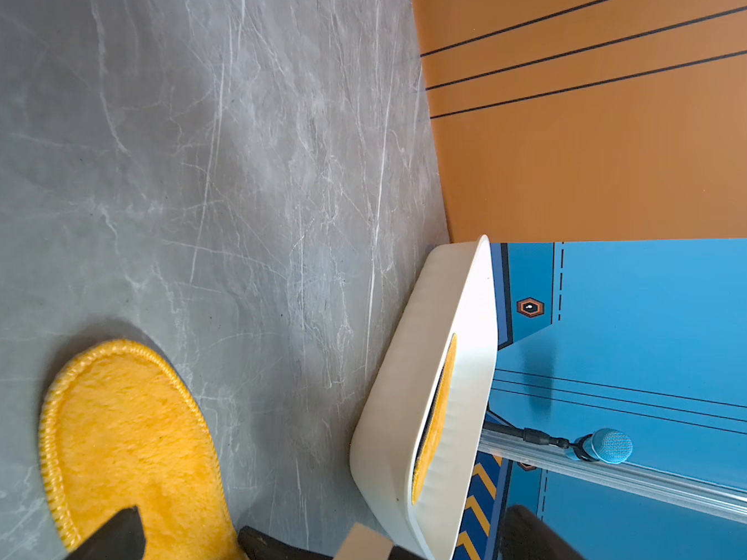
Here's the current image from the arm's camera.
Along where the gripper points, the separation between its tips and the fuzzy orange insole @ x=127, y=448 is 0.071 metres.
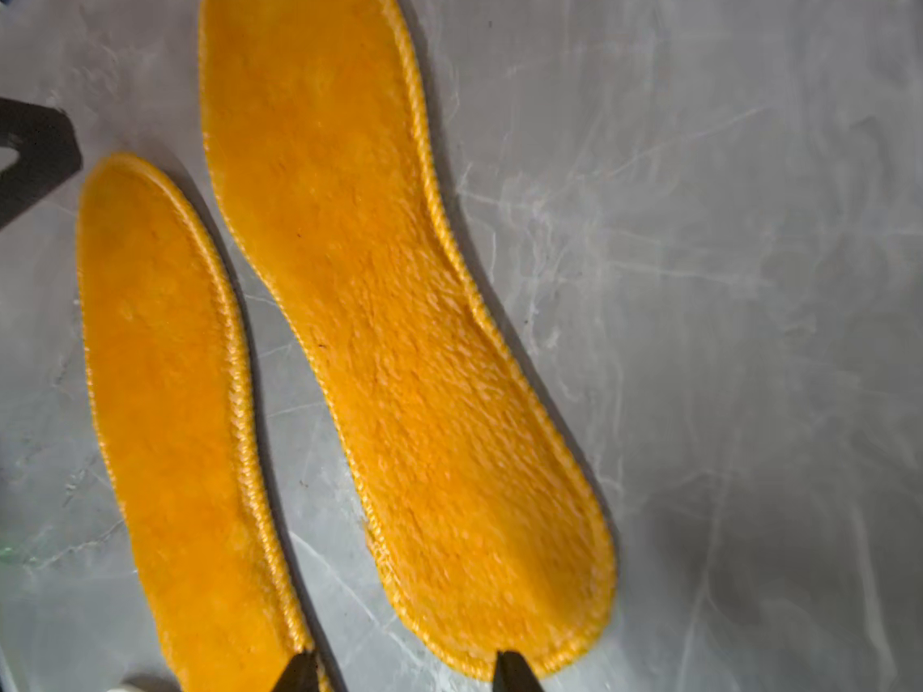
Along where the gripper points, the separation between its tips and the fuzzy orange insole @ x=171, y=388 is 0.105 metres.
